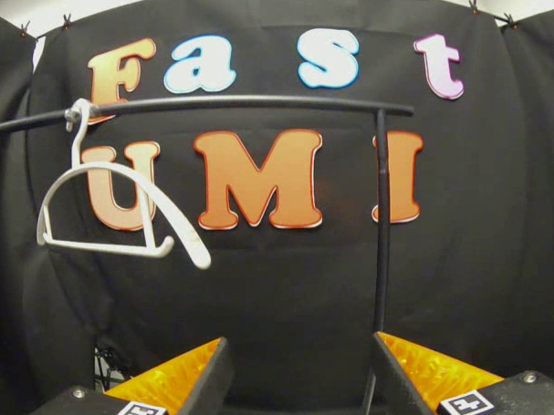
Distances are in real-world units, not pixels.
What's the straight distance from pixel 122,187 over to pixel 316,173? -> Approx. 0.642 m.
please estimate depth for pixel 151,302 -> Approx. 0.966 m.
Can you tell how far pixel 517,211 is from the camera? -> Approx. 0.853 m.
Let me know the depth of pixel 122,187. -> Approx. 0.881 m.
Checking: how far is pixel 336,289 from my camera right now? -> Approx. 0.925 m.
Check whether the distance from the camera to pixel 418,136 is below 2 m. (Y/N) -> Y.
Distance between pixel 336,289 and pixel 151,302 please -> Approx. 0.673 m.
